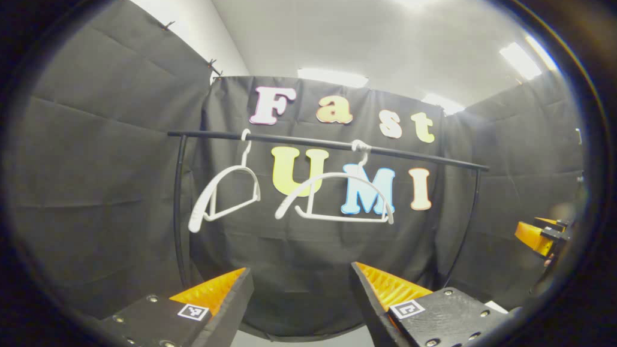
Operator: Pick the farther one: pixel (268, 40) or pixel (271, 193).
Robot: pixel (268, 40)
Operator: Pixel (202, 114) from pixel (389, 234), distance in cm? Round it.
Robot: 146
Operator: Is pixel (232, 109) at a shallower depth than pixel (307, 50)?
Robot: Yes.
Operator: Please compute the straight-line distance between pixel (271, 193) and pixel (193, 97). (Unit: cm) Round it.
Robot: 90
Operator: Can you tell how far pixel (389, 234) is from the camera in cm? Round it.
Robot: 96
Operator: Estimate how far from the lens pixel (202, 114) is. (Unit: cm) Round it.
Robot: 111
